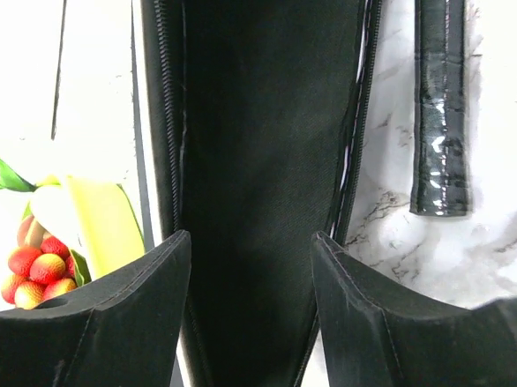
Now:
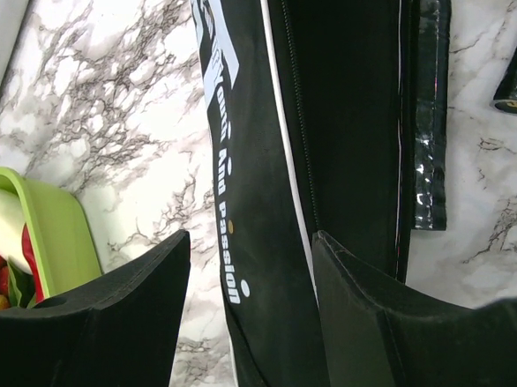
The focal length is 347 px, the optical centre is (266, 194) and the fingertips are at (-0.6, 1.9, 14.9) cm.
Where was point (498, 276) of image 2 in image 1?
out of view
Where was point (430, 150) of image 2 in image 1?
[444, 117]
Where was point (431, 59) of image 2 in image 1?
out of view
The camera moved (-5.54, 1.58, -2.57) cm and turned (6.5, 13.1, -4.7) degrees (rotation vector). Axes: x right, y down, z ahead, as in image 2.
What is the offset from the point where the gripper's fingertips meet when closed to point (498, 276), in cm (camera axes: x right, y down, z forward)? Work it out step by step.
Match in image 1: out of view, so can't triangulate
Depth by eye ≈ 22.2 cm
Right of the camera ≈ 15.1 cm
Down from the camera ≈ 5.3 cm
Offset = (right, down, depth) − fingertips = (15.1, 5.3, 22.2) − (-0.6, 1.9, 14.9) = (15.7, 3.4, 7.3) cm
Between the fingers? no
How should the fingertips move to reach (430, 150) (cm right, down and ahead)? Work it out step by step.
Match in image 1: (444, 117)
Lens distortion: small
With the camera's turn undone = (444, 117) rotated by (-6.5, -13.1, 4.7) degrees = (354, 172)
Parallax in x = 354 − 430 = -76 px
Pixels from centre = 354 − 266 = 88 px
Depth = (focal length × move right − pixels from centre × move ahead) ÷ parallax = (347 × (-5.54) − 88 × (-2.57)) ÷ (-76) = (-1922.38 − (-226.16)) ÷ (-76) = -1696.22 ÷ (-76) = 22.3 cm
Right of the camera = (x − centre x) × depth ÷ focal length = (430 − 266) × 22.3 ÷ 347 = 10.5 cm
Down from the camera = (y − centre y) × depth ÷ focal length = (150 − 194) × 22.3 ÷ 347 = -2.8 cm
Offset = (right, down, depth) − fingertips = (10.5, -2.8, 22.3) − (-0.6, 1.9, 14.9) = (11.1, -4.7, 7.4) cm
Between the fingers? no
